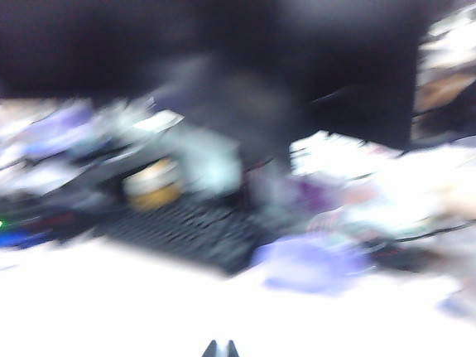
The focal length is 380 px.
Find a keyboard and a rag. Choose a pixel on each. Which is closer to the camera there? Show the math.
Keyboard: pixel (185, 232), depth ≈ 79.3 cm
Rag: pixel (310, 261), depth ≈ 71.0 cm
Compare the depths: 71.0 < 79.3
Closer: rag
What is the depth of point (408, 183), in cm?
75.4
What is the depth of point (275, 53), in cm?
67.9
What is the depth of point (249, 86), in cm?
70.3
